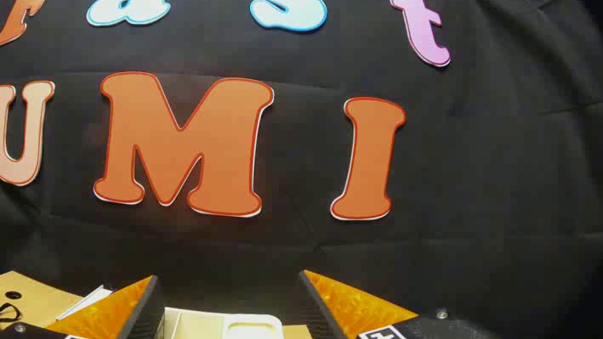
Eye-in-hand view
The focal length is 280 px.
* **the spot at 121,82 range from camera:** 41 cm
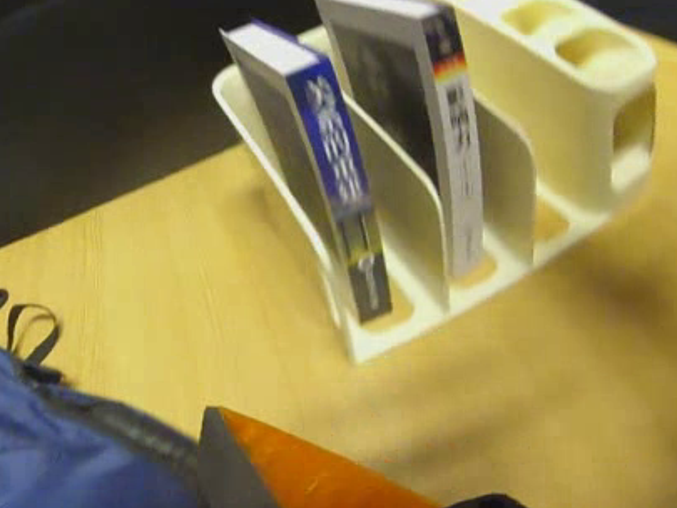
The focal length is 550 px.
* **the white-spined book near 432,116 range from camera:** 36 cm
